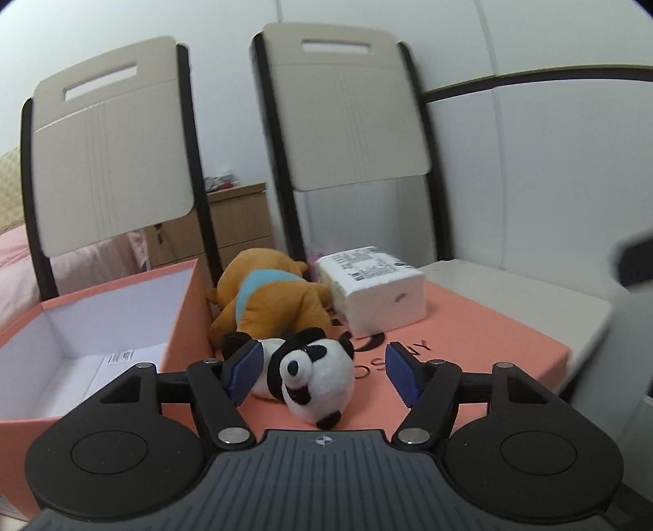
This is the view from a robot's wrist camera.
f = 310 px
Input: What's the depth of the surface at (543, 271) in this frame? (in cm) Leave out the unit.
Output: 41.5
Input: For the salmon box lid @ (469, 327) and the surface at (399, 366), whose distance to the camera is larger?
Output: salmon box lid @ (469, 327)
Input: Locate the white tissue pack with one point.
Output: (376, 286)
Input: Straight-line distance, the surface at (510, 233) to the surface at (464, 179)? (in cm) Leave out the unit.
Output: 14.5
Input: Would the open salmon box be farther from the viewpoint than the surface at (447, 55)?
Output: nope
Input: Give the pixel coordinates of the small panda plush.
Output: (314, 376)
